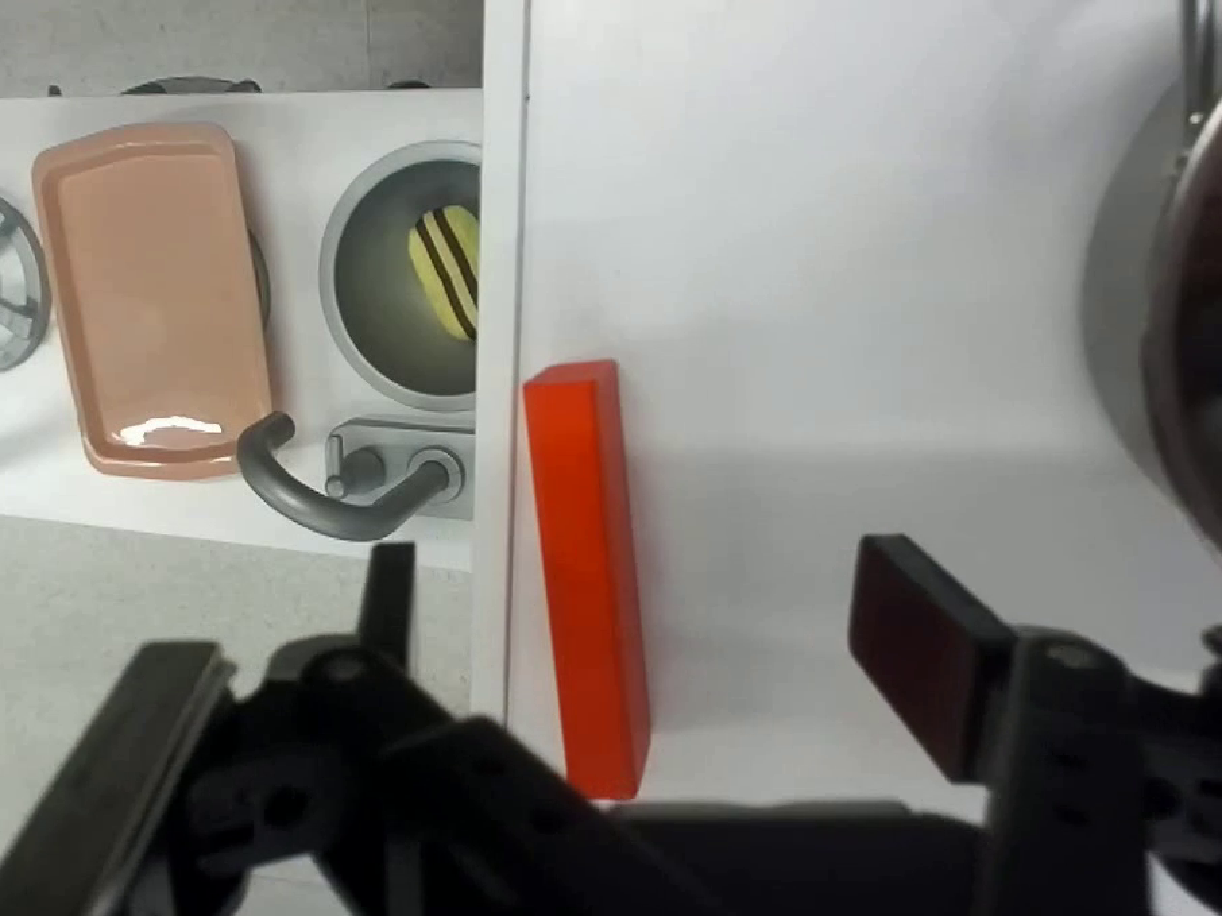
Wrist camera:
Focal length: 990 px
<question>in terms of distance from the camera, is the striped yellow toy farther or closer than the block at (582,567)?</question>
<answer>Farther</answer>
<question>To get the striped yellow toy onto the block at (582,567), is the required image direction down or up?</question>
<answer>Down</answer>
<question>In the image, should the block at (582,567) move up or down to reach the sink at (401,364)?</question>
<answer>Up</answer>
<question>Going from the pink tray at (159,297) to the striped yellow toy at (449,271), what are the camera-frame left/right, up/down and forward/back distances?</question>
<answer>Right by 7.6 in / up by 0.5 in / back by 0.7 in</answer>
<question>The pink tray at (159,297) is where the block at (582,567) has to end up. Which way does it move, left or right?</question>
<answer>Left</answer>
<question>On the screen, which way vertically is the sink at (401,364) from the curved tap? Up or down?</question>
<answer>Up</answer>
